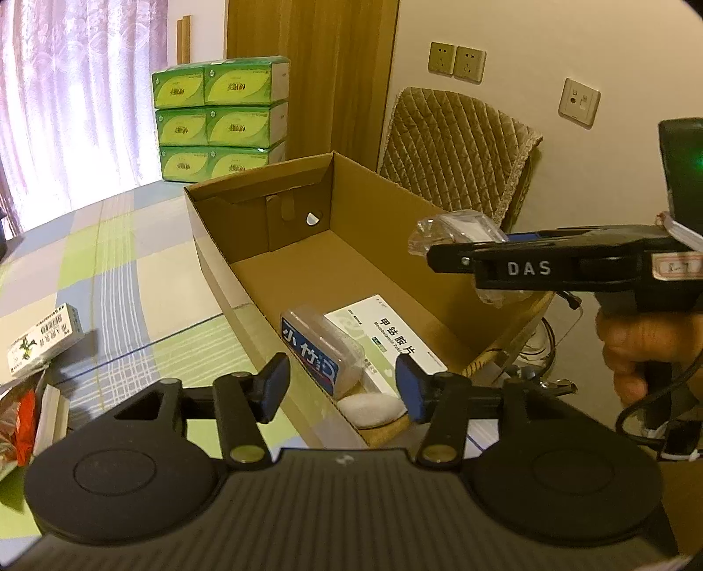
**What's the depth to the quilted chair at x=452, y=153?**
72.9 centimeters

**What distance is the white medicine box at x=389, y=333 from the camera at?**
32.7 centimeters

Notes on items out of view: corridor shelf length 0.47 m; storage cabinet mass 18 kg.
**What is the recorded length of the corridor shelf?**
The recorded length of the corridor shelf is 0.47 m.

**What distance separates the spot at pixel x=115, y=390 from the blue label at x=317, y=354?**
22.0 centimeters

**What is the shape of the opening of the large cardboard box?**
Roughly rectangular.

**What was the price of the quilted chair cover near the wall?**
The price of the chair cover cannot be determined from the photo.

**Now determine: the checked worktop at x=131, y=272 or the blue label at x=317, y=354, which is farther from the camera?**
the checked worktop

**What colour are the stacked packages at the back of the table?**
The stacked packages are mainly green.

